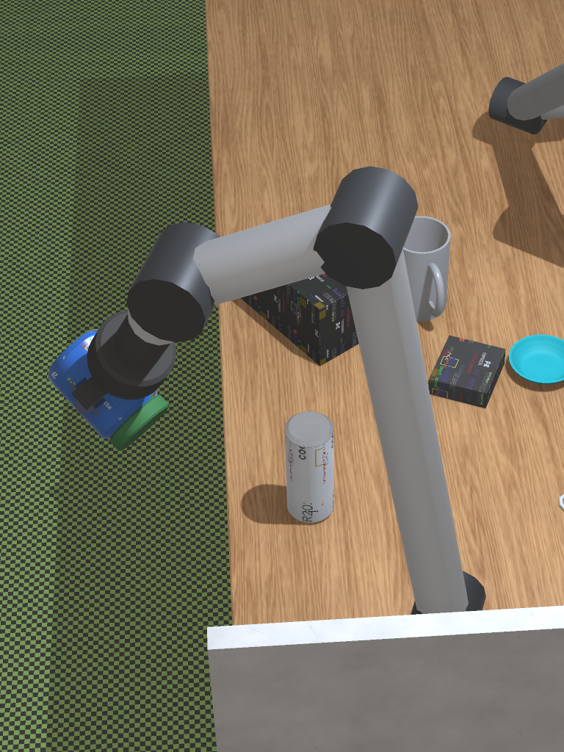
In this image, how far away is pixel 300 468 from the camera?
1.802 m

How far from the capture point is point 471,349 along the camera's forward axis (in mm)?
2021

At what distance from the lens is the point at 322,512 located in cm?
185.5

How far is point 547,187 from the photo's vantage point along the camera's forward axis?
89.89 inches

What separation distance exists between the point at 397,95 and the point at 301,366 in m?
0.585

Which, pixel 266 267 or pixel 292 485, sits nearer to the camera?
pixel 266 267

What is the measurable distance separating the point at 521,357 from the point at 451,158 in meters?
0.413

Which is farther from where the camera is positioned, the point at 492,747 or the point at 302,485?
the point at 302,485

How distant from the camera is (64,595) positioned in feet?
8.912

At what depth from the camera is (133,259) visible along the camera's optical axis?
3308 mm

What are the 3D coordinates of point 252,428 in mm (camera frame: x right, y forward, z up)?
(-35, 1974, -62)

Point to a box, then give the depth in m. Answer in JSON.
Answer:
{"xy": [467, 371], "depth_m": 1.995}

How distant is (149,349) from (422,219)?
74.4cm

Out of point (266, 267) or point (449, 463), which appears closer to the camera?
point (266, 267)

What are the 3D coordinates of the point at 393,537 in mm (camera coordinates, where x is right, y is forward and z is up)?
(124, 1850, -181)

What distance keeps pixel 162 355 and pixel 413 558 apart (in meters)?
0.305

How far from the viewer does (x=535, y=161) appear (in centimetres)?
232.5

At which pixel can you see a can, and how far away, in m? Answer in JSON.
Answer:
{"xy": [310, 466], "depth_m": 1.796}

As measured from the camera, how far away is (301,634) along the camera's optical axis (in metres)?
1.197
